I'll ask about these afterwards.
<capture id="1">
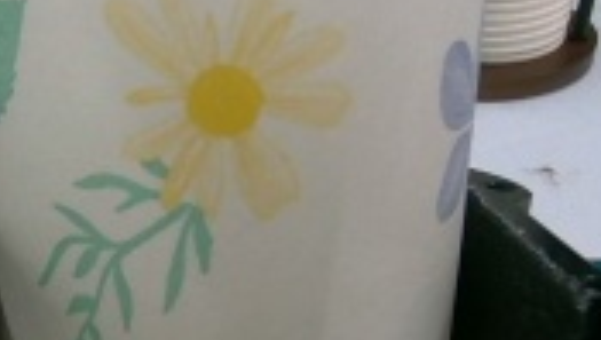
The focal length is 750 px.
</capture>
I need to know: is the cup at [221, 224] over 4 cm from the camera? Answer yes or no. Yes.
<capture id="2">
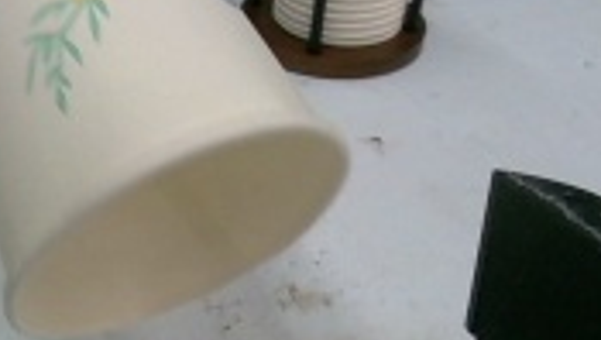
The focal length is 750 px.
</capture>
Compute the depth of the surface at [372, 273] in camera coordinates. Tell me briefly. It's 30 cm away.
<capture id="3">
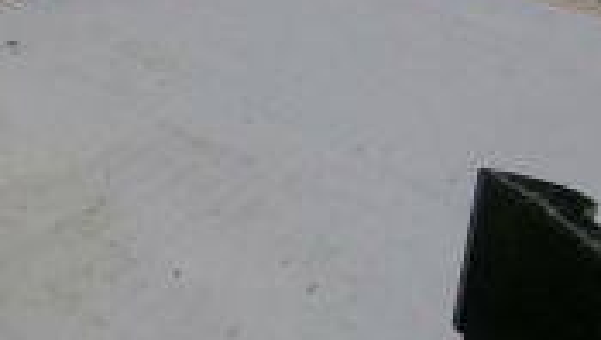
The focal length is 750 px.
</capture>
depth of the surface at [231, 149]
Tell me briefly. The depth is 31 cm.
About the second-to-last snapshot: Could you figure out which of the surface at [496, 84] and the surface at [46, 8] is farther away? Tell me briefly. The farther one is the surface at [496, 84].
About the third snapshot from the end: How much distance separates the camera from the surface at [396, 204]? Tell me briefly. 8 cm or so.
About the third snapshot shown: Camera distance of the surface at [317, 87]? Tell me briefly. Around 36 cm.
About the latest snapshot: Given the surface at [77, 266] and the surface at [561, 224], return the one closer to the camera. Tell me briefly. It's the surface at [561, 224].
